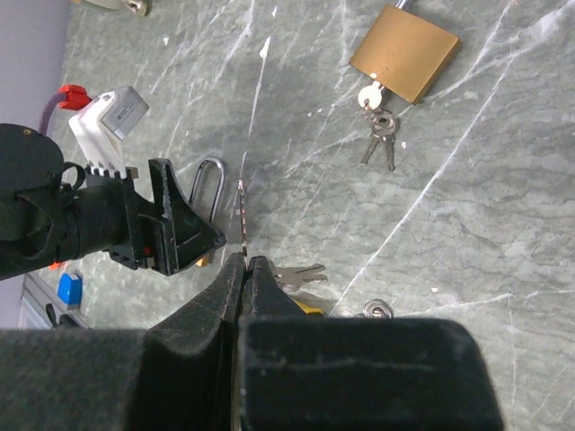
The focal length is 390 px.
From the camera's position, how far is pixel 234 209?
1.331 feet

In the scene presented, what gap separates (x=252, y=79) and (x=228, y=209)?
0.136 metres

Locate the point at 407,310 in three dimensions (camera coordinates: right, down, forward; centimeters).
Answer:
(8.8, 7.0, 29.4)

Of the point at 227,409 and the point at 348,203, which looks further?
the point at 348,203

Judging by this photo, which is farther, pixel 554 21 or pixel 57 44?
pixel 57 44

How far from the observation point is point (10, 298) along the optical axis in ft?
2.452

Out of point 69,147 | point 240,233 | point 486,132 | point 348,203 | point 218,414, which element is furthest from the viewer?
point 69,147

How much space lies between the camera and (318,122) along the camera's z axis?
34.6 centimetres

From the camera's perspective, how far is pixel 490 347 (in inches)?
10.26

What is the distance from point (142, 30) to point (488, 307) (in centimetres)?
52.8

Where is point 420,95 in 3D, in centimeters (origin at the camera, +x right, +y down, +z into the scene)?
(9.4, -8.5, 28.2)

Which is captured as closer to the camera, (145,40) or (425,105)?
(425,105)

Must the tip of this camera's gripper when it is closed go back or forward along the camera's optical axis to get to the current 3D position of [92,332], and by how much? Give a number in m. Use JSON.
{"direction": "back", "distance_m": 0.116}

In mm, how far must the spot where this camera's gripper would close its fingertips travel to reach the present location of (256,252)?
238

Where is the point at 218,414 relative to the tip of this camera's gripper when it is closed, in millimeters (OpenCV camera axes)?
(3, 13, -88)

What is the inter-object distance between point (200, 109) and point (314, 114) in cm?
16.0

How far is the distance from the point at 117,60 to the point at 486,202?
535 mm

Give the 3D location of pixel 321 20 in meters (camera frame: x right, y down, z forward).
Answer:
(0.030, -0.174, 0.347)

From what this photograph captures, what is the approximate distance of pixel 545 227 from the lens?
24.4 cm

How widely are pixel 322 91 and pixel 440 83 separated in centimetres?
10.1

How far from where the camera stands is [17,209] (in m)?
0.239

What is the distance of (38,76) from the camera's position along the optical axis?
0.678 meters

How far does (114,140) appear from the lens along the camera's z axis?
0.309 m

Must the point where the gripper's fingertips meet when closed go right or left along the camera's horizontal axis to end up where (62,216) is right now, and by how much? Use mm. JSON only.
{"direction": "left", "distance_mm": 151}

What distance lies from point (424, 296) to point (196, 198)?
268 mm

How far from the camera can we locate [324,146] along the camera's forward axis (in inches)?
13.42

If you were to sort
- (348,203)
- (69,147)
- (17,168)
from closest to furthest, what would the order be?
1. (17,168)
2. (348,203)
3. (69,147)
